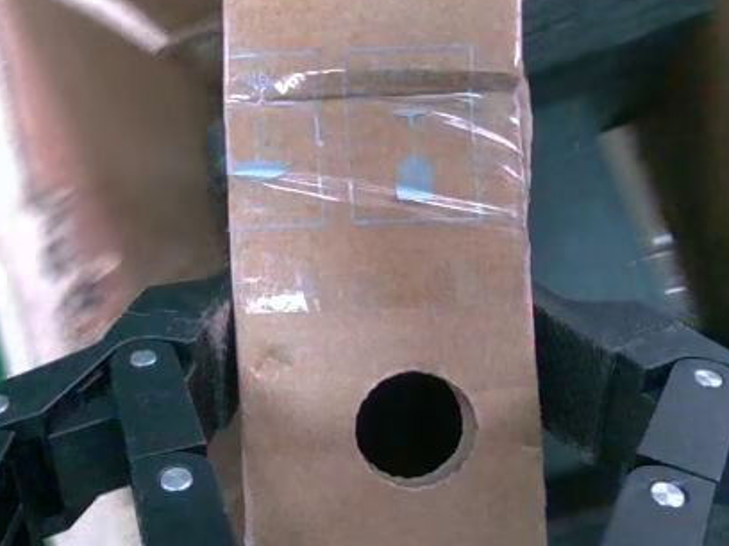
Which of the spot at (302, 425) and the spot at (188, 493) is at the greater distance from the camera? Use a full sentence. Of the spot at (302, 425) and the spot at (188, 493), the one sitting further away is the spot at (302, 425).
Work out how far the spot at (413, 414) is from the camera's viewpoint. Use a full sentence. Seen from the camera, the spot at (413, 414) lies at a depth of 144 mm.
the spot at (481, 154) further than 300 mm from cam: nope
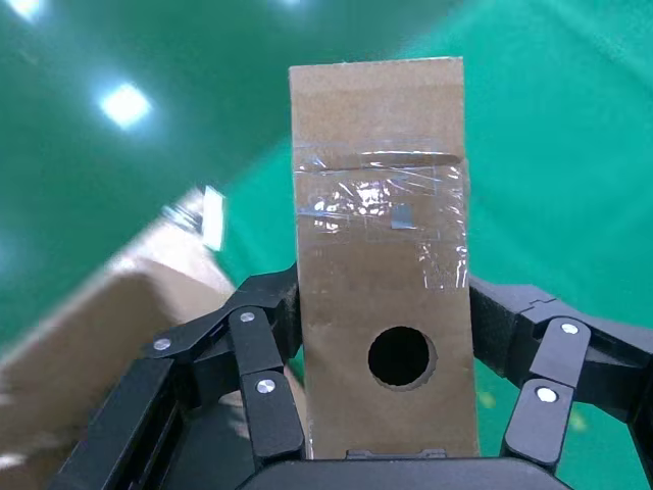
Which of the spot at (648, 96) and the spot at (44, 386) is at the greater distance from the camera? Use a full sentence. Of the spot at (648, 96) and the spot at (44, 386), the one sitting further away is the spot at (648, 96).
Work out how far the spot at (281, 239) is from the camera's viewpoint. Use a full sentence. Seen from the camera, the spot at (281, 239) lies at a depth of 542 mm.
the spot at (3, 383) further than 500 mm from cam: nope
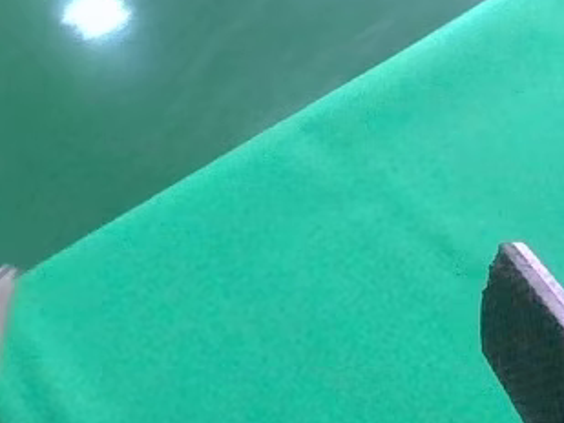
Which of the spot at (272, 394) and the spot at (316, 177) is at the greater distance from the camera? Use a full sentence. Of the spot at (272, 394) and the spot at (316, 177), the one sitting further away is the spot at (316, 177).
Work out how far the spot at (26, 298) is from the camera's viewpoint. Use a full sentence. Seen from the camera, the spot at (26, 298) lies at a depth of 471 mm.
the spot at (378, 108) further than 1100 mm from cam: nope
